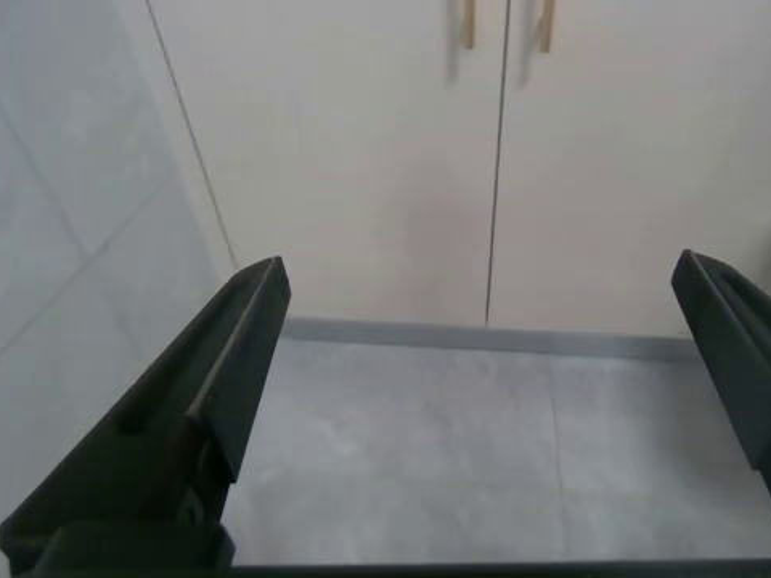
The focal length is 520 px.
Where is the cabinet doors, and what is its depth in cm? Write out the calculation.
Pixel: (493, 130)
Edges: (201, 162), (495, 162)
Size in the image = 495 - 201 = 294 px
Physical size ≈ 39.1 cm
Distance from the camera = focal length * physical size / size in the image = 520 * 39.1 / 294 = 69.2 cm
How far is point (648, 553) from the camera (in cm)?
71.5
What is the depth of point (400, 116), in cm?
63.2
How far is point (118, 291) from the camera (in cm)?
60.3
